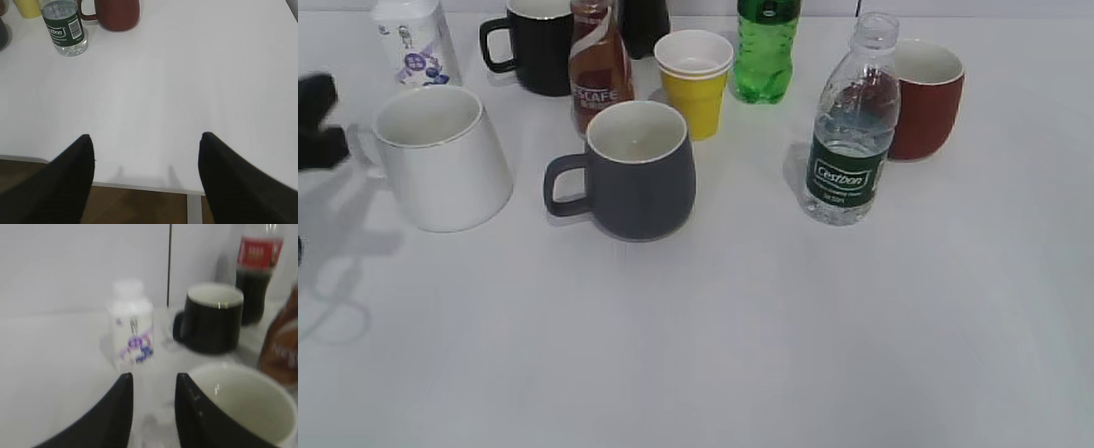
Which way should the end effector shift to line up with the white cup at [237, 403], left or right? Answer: right
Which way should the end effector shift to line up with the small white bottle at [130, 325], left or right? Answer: left
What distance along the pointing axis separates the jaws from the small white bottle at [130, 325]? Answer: about 16.1 centimetres
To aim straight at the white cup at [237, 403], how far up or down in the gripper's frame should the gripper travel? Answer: down by 5.8 centimetres
